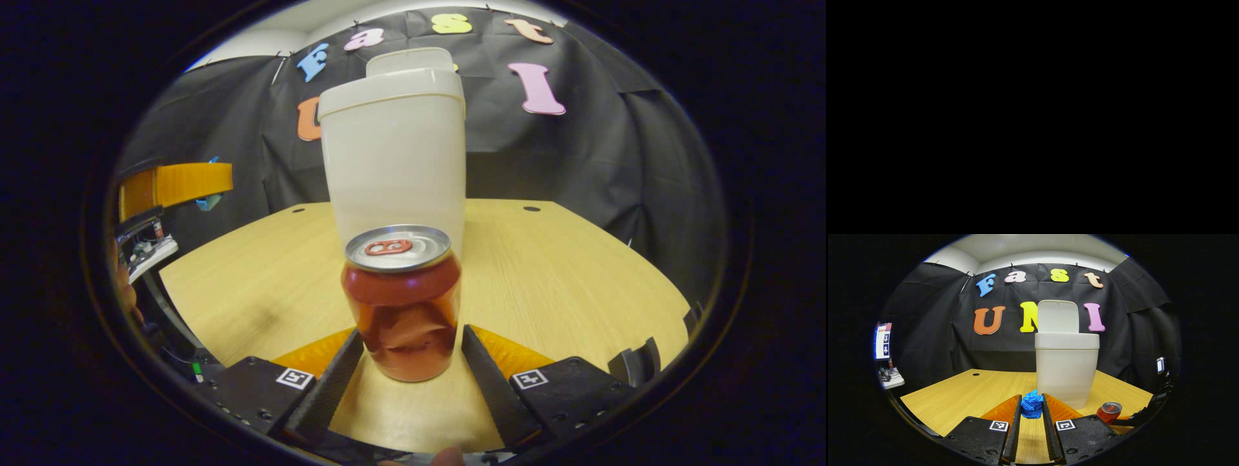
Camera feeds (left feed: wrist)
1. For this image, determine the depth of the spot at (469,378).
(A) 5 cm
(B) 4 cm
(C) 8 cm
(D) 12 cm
(D) 12 cm
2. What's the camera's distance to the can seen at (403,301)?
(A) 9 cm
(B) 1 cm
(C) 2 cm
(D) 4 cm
(A) 9 cm
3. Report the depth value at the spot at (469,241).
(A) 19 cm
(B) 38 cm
(B) 38 cm
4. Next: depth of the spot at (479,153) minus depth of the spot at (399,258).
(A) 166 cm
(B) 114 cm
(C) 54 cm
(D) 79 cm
(C) 54 cm
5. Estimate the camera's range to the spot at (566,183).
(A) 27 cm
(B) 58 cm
(B) 58 cm
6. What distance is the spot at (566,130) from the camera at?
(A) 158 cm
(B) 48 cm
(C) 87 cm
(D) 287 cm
(B) 48 cm
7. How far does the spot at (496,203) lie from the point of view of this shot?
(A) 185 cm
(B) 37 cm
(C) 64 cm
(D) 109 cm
(C) 64 cm
